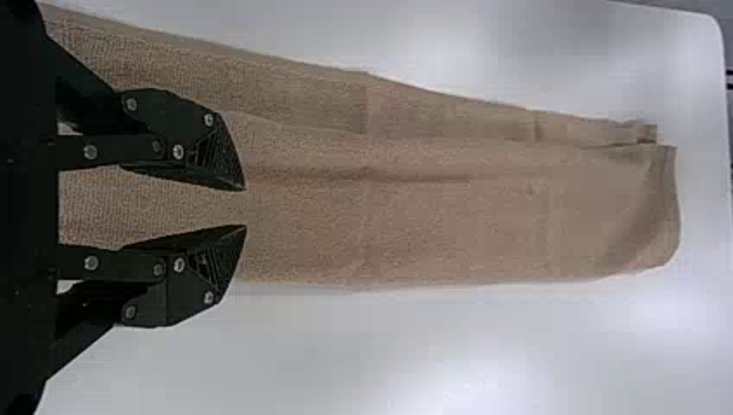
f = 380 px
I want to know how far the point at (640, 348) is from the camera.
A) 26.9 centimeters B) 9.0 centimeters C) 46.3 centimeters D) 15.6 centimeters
C
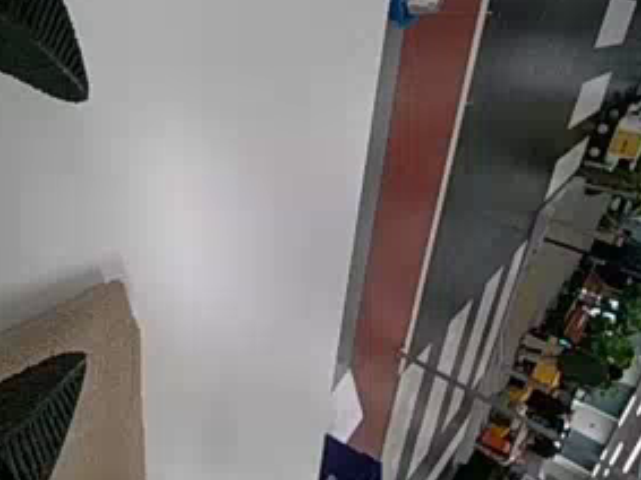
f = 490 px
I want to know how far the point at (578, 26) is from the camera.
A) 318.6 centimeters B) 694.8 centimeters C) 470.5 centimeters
C
